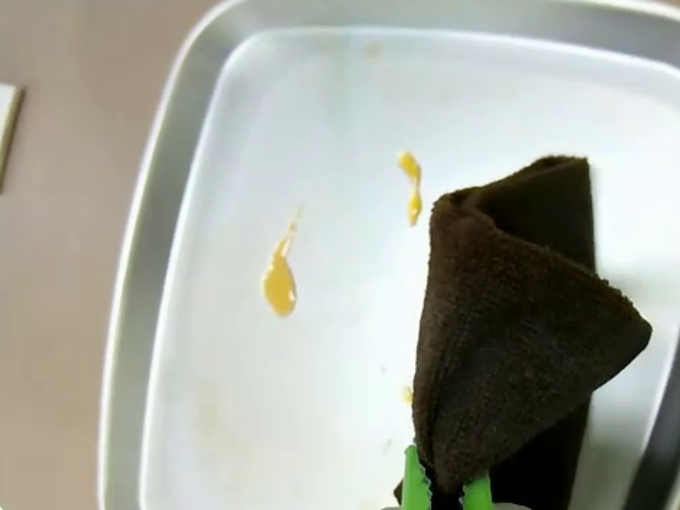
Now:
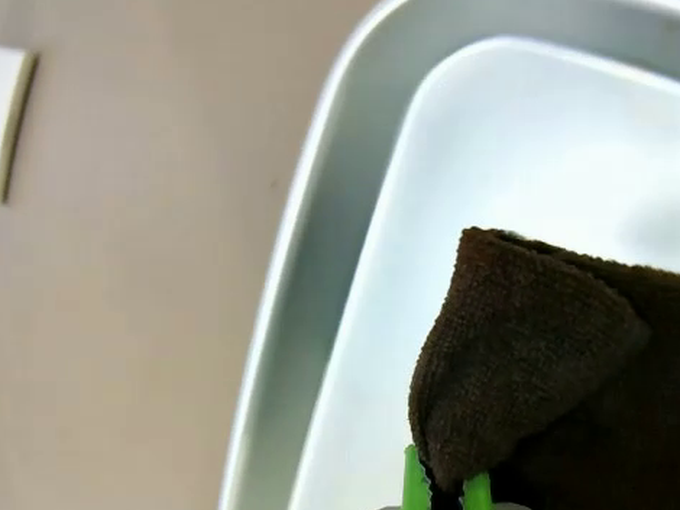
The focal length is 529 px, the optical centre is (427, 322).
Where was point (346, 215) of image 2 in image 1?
[186, 138]
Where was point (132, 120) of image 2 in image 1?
[85, 119]
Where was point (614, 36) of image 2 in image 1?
[308, 16]
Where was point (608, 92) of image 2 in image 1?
[310, 46]
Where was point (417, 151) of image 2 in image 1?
[223, 101]
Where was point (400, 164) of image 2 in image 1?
[214, 109]
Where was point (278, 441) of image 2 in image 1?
[150, 277]
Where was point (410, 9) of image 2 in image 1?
[212, 26]
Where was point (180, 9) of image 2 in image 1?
[114, 48]
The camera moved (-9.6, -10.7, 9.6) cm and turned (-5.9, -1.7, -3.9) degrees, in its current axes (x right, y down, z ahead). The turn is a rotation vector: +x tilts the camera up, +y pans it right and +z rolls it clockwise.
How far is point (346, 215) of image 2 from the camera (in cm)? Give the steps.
Match in image 1: (186, 138)
Lens distortion: too large to triangulate
Depth ≈ 16.3 cm
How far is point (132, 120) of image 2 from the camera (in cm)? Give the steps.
Match in image 1: (85, 119)
Lens distortion: too large to triangulate
Depth ≈ 21.7 cm
